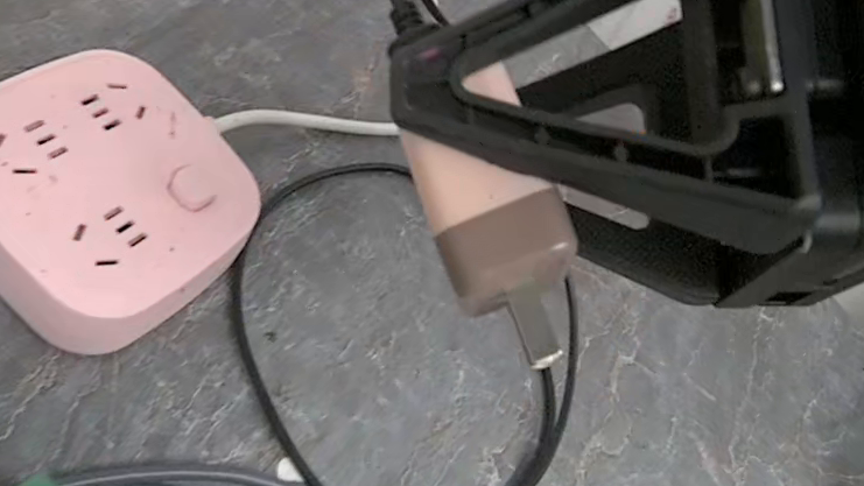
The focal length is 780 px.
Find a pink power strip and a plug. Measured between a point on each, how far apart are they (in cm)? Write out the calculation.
Pink power strip: pixel (95, 196), depth ≈ 27.9 cm
Plug: pixel (499, 219), depth ≈ 15.7 cm
Difference in the image plane ≈ 12.4 cm
Depth difference = 27.9 - 15.7 = 12.2 cm
Distance = √(difference in the image plane² + depth difference²) = √(12.4² + 12.2²) = 17.4 cm
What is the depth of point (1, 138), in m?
0.27
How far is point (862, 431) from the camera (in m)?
0.49
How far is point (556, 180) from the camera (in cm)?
15.3
